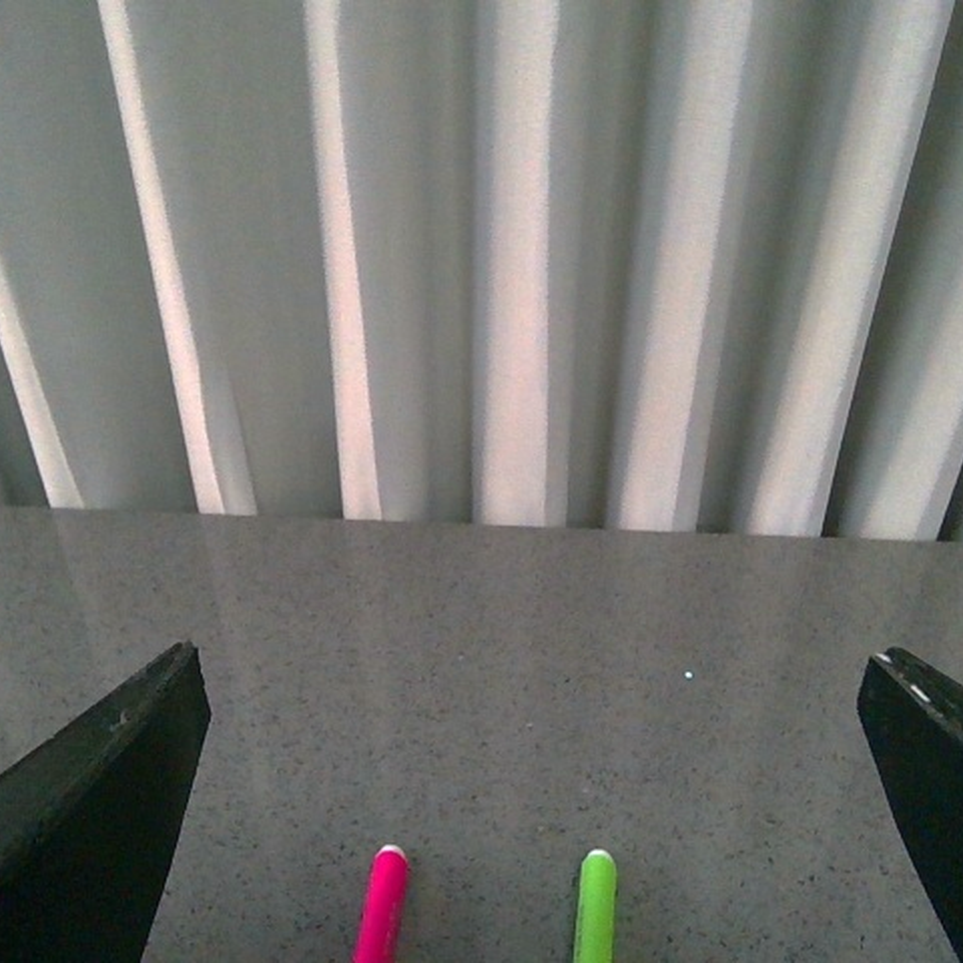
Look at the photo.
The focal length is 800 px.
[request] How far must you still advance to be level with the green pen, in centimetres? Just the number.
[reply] 14.7
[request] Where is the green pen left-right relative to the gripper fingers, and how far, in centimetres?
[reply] 5.7 to the right
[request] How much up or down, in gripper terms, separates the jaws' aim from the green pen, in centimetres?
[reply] 26.2 down
